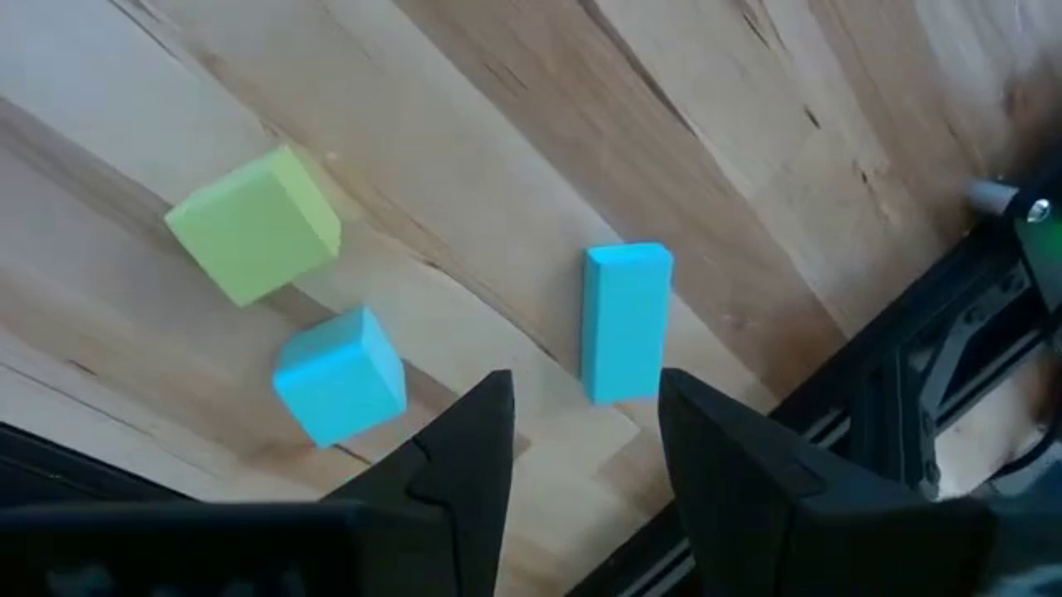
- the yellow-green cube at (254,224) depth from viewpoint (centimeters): 13.8
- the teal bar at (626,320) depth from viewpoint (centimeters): 19.9
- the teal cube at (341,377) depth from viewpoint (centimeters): 16.4
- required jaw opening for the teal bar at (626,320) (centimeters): 3.2
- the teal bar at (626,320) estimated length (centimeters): 6.3
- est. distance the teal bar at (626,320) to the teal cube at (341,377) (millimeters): 101
